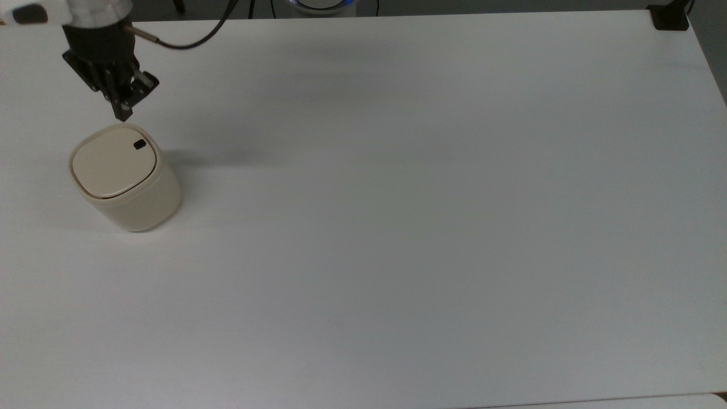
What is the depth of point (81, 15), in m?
0.530
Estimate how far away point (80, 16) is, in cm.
53.1
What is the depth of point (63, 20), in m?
0.531
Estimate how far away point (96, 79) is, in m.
0.646
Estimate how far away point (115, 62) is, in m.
0.613
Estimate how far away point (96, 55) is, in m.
0.582
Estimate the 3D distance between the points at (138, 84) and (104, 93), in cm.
6.6
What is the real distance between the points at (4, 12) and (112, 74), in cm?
12.9
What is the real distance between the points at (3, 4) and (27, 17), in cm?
2.2
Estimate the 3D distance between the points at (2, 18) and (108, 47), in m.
0.100
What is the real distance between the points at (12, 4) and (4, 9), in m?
0.009
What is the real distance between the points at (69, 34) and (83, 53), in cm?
2.3
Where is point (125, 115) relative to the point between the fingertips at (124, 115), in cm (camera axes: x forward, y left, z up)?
-1.3, -0.7, -0.3
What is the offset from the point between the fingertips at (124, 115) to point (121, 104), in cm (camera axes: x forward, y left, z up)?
-2.9, -1.0, 0.9
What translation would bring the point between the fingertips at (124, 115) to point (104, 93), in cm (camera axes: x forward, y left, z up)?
-4.5, 0.5, 2.1
